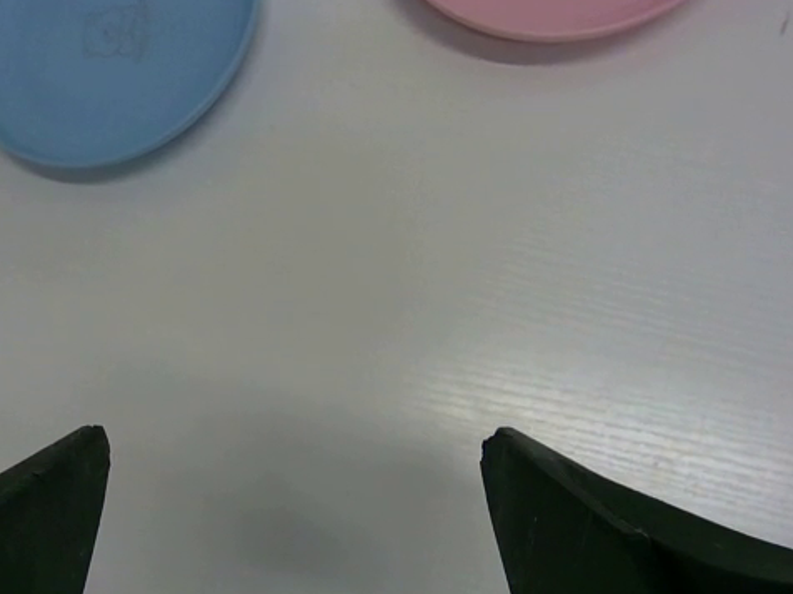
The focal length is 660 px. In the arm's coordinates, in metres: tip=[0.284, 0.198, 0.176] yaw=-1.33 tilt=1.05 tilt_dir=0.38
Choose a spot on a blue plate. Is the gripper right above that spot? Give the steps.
Blue plate: pixel (95, 45)
Where the gripper would land: (384, 452)
Gap right in the picture ~ -0.170 m
Gap up in the picture ~ 0.250 m
Picture right, in the arm's axes = (cos(yaw), sin(yaw)) = (cos(-1.33), sin(-1.33)) = (0.238, -0.971)
Picture up, in the arm's axes = (-sin(yaw), cos(yaw)) = (0.971, 0.238)
Move = gap right * picture right + gap up * picture up = -0.170 * (0.238, -0.971) + 0.250 * (0.971, 0.238) = (0.202, 0.225) m
Target = tip + move = (0.284, 0.198) + (0.202, 0.225) = (0.486, 0.423) m
Distance to move = sqrt(0.202**2 + 0.225**2) = 0.302 m
Lined up (within 0.02 m)? 0.302 >= 0.02, so no
